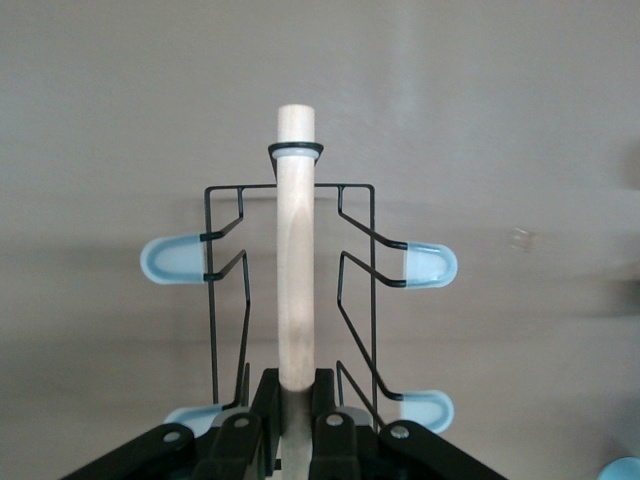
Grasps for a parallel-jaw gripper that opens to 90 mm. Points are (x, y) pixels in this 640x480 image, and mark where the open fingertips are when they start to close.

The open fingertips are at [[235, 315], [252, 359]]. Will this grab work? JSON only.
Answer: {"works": false, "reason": "finger_hits_object"}

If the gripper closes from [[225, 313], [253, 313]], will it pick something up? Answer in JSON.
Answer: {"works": false, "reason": "slips"}

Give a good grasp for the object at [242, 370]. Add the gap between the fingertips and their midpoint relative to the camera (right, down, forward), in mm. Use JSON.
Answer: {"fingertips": [[220, 359], [262, 357]], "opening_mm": 43, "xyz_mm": [-83, 117, 395]}

